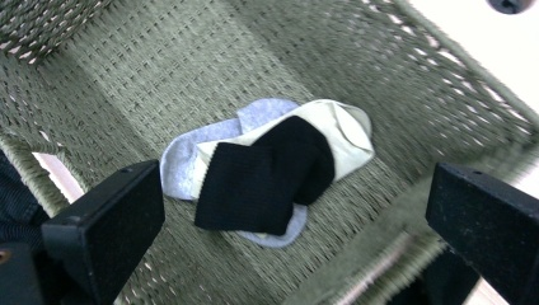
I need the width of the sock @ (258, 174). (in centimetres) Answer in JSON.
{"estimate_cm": 11.2}
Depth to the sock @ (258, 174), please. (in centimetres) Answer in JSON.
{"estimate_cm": 23.3}
